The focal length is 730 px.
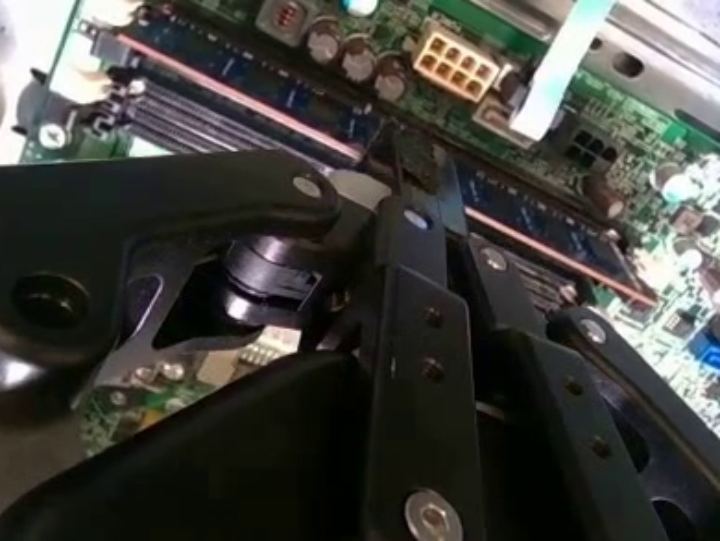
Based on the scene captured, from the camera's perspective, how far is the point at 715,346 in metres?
0.217

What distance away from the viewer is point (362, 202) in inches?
5.00

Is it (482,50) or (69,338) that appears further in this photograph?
(482,50)

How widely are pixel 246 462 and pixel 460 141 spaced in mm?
133

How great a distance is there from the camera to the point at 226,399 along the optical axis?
7.8 cm

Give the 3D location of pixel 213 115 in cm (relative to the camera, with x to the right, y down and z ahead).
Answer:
(-3.6, -3.8, 17.9)

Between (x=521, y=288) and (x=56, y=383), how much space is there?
0.250ft

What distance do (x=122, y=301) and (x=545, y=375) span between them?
51 millimetres

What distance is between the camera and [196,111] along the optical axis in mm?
178

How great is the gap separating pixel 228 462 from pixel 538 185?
141mm

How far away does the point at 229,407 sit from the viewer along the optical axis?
3.03 inches

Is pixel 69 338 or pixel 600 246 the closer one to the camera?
pixel 69 338

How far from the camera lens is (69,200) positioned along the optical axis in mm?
85

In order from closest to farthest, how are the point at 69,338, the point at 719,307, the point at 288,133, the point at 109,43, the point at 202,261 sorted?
the point at 69,338 < the point at 202,261 < the point at 109,43 < the point at 288,133 < the point at 719,307

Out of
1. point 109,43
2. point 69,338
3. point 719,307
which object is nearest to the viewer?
point 69,338

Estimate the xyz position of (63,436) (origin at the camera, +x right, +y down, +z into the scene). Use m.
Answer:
(-0.027, 0.015, 0.070)

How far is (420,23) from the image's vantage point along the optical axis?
170 millimetres

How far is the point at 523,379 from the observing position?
93 mm

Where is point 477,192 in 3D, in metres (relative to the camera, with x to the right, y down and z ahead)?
(0.028, -0.019, 0.172)

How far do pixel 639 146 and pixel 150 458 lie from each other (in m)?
0.162

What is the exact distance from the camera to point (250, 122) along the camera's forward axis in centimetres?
17.8

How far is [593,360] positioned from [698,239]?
0.373 feet

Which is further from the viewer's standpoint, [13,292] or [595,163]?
[595,163]
